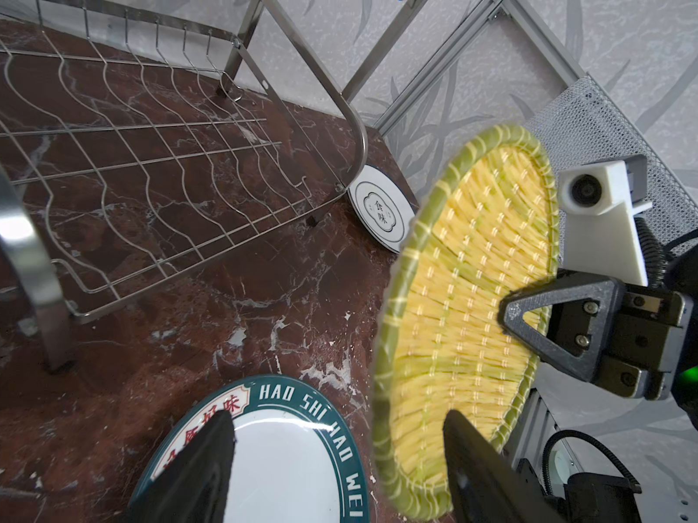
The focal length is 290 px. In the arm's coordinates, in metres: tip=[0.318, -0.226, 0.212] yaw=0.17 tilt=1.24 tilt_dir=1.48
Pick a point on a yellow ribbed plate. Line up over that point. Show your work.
Yellow ribbed plate: pixel (469, 294)
Spot straight below the gripper: (173, 482)
Error right in the image: about 0.071 m
Error up in the image: about 0.066 m
Image right, in the arm's axes = (cos(yaw), sin(yaw)) = (cos(0.17), sin(0.17)) = (0.986, 0.169)
Image up, in the arm's axes = (-sin(yaw), cos(yaw)) = (-0.169, 0.986)
Move = error right * image right + error up * image up = 0.071 * (0.986, 0.169) + 0.066 * (-0.169, 0.986) = (0.059, 0.077) m
Target = tip + move = (0.318, -0.226) + (0.059, 0.077) = (0.377, -0.149) m
Length of the move = sqrt(0.059^2 + 0.077^2) = 0.097 m
Already lined up (within 0.02 m)? 0.097 >= 0.02, so no
